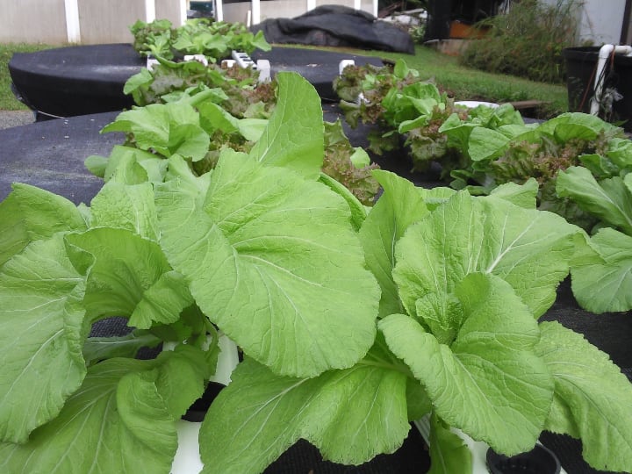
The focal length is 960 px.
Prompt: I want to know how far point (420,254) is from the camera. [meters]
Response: Depth: 1.032m.

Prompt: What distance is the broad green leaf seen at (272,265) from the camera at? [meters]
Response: Roughly 0.994m from the viewpoint.

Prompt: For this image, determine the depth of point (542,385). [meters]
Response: The camera is 0.971m from point (542,385).

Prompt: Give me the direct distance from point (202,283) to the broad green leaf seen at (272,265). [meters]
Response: 0.079m

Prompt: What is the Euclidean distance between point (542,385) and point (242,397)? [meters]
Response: About 0.309m, straight-line.

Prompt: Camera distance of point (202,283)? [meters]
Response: About 0.958m.

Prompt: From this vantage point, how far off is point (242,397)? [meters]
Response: That's 1.012m.

